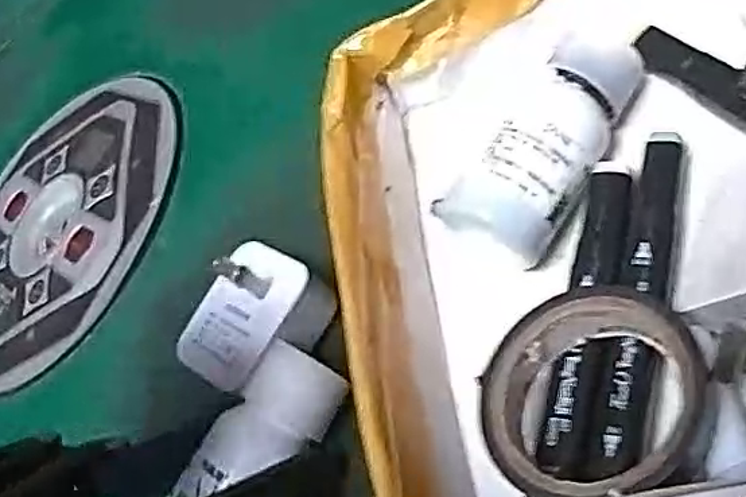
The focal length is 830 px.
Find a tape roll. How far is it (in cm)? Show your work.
Location: (574, 318)
Edges: (483, 436), (702, 356)
Size in pixels = √((702 − 483)² + (436 − 356)²) = 233 px
Actual size ≈ 5.7 cm
Distance = focal length × actual size / size in pixels = 830 × 5.7 / 233 = 20.3 cm
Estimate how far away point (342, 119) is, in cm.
25.1
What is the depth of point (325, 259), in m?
0.298
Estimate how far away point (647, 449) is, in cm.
20.8
